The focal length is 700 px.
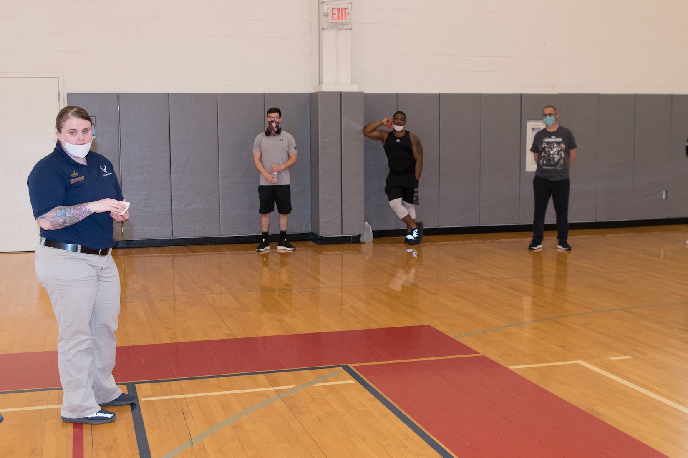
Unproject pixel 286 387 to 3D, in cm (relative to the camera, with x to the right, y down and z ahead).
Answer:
(-37, 100, 441)

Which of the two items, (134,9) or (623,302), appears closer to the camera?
(623,302)

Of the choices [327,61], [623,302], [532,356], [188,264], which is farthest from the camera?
[327,61]

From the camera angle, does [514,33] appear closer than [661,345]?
No

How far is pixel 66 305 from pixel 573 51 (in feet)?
34.7

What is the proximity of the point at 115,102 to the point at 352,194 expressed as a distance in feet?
12.2

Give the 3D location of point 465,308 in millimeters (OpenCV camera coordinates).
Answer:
(1122, 738, 6477)

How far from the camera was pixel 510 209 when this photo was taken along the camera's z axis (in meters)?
11.9

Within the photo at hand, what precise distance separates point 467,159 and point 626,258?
3272 millimetres

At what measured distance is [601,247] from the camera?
10185 mm

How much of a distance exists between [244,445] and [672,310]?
451cm

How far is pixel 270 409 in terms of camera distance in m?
4.02

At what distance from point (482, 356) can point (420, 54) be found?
724 cm

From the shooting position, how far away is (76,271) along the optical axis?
3.56 m

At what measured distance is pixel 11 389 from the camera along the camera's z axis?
4.35m

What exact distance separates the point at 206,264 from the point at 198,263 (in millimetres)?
145

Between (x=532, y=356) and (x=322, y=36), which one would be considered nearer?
(x=532, y=356)

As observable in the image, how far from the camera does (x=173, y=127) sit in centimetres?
1029

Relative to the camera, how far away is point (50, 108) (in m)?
9.76

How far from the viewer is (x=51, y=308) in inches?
259

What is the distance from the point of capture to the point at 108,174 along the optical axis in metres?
3.78

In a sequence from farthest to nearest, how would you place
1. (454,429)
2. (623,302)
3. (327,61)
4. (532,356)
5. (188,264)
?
(327,61) → (188,264) → (623,302) → (532,356) → (454,429)

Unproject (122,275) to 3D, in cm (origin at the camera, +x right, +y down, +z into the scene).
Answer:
(-259, 54, 809)
